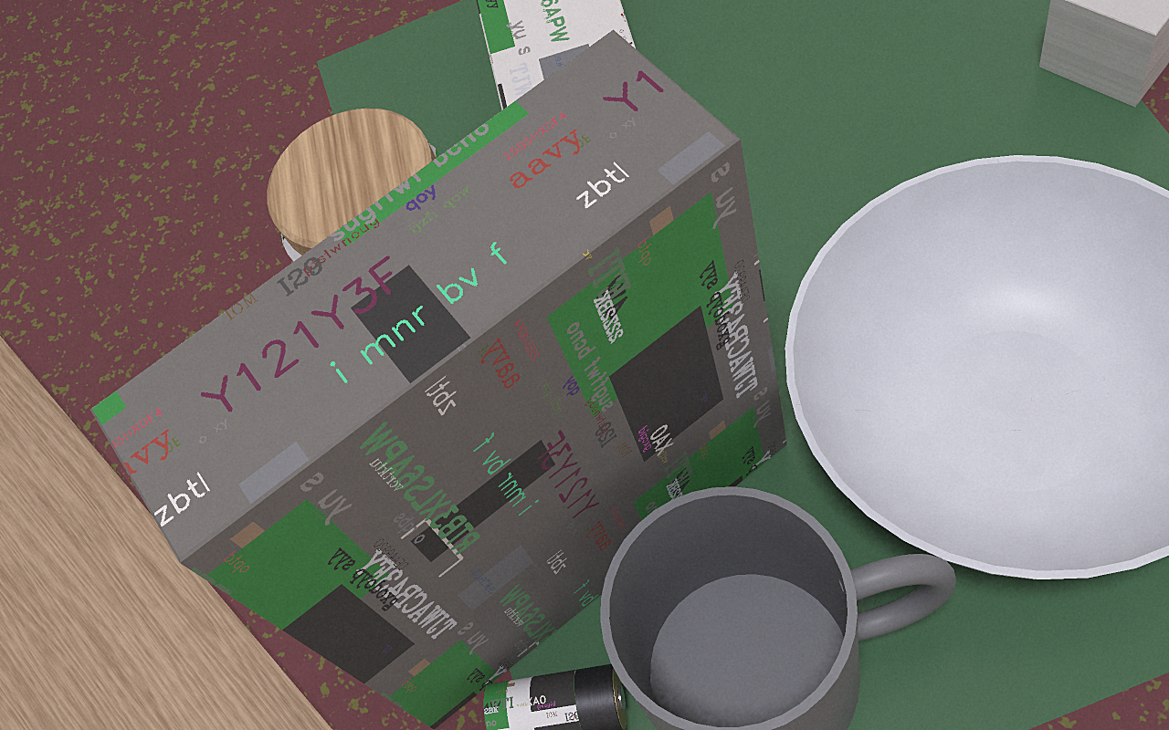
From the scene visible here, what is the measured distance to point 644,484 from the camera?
0.447 m

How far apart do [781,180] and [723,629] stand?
217 millimetres

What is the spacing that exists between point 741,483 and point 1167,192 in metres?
0.199

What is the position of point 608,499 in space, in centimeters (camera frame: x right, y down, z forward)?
(0.9, 4.8, 43.8)

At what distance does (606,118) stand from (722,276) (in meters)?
0.065

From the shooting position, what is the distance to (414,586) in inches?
15.42

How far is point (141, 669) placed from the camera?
1559mm

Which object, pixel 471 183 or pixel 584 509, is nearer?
pixel 471 183

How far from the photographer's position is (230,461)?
0.317 meters

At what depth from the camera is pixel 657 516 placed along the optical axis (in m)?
0.412

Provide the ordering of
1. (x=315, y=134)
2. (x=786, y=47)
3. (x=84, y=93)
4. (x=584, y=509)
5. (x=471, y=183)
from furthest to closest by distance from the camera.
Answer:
(x=84, y=93) → (x=786, y=47) → (x=315, y=134) → (x=584, y=509) → (x=471, y=183)

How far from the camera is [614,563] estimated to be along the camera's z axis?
1.335 feet

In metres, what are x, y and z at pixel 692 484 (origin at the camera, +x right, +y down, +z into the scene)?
(0.042, 0.046, 0.476)

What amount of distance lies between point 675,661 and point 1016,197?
0.233 m

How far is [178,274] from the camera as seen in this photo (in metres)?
0.622

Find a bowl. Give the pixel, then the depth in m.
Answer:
[996, 365], 0.503 m

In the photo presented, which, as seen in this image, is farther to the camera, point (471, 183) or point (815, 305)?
point (815, 305)

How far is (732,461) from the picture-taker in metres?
0.485

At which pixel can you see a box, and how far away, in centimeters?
[473,388], 33.5 centimeters
